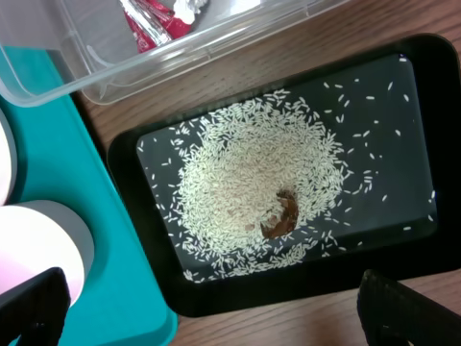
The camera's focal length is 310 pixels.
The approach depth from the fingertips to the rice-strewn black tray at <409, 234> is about 17 centimeters.
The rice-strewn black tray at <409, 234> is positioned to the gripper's right.
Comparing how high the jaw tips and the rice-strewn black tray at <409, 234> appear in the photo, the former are lower.
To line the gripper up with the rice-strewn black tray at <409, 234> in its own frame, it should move 18 centimeters right and 10 centimeters down.
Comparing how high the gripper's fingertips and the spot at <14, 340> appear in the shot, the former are higher.
